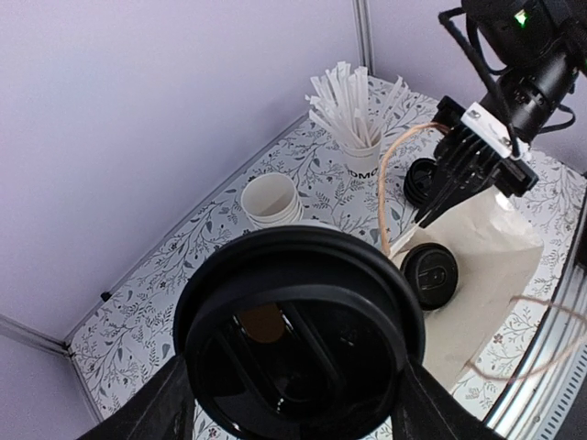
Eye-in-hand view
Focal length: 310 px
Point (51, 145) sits 41.8 cm from the camera.
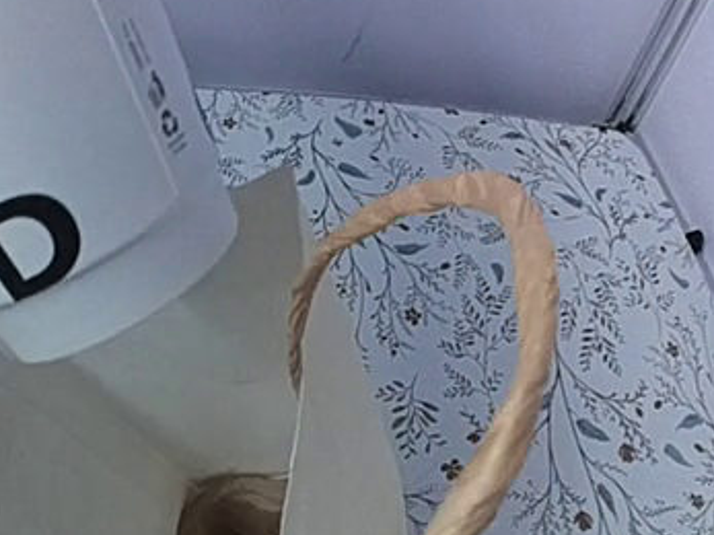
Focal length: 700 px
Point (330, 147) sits 64.5 cm from the camera.
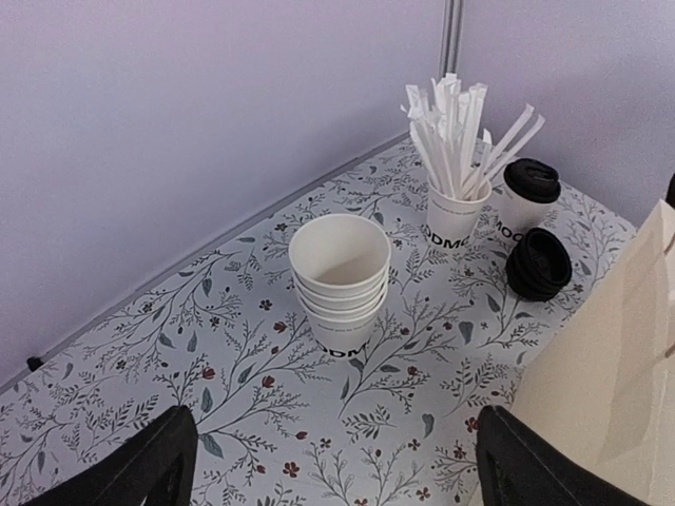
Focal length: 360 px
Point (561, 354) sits 27.1 cm from the camera.
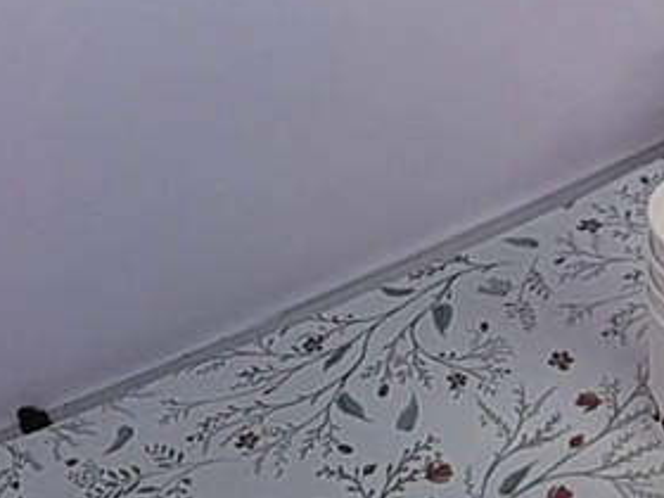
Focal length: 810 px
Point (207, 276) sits 58.8 cm from the camera.
